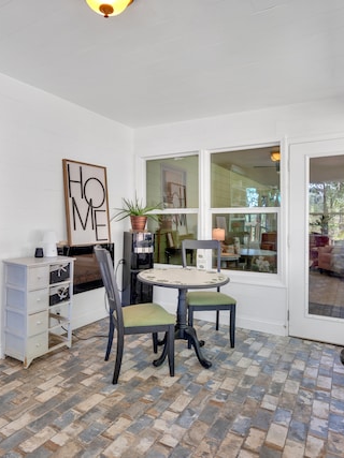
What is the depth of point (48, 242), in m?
3.033
